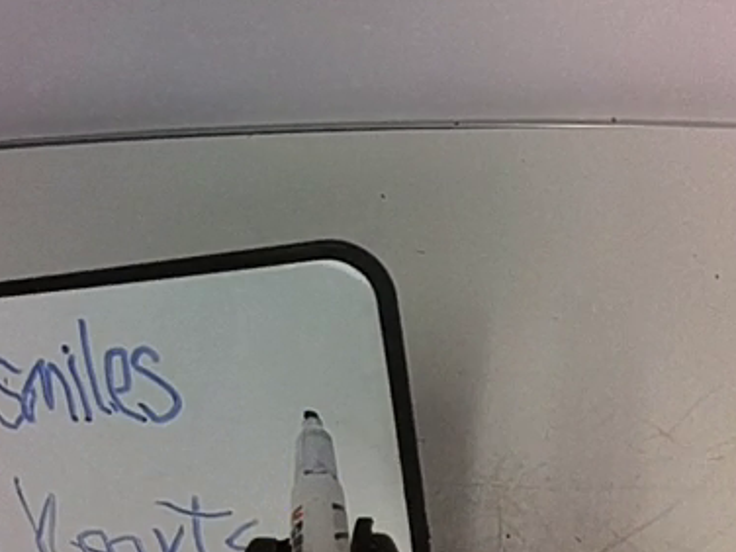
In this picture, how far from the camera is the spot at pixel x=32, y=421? roughly 233 mm
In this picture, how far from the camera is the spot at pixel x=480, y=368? roughly 409 mm
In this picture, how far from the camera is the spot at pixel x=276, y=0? roughly 608 mm
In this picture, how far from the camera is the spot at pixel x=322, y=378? roughly 213 mm
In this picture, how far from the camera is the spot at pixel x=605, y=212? roughly 487 mm
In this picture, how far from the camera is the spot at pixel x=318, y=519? roughly 105 mm
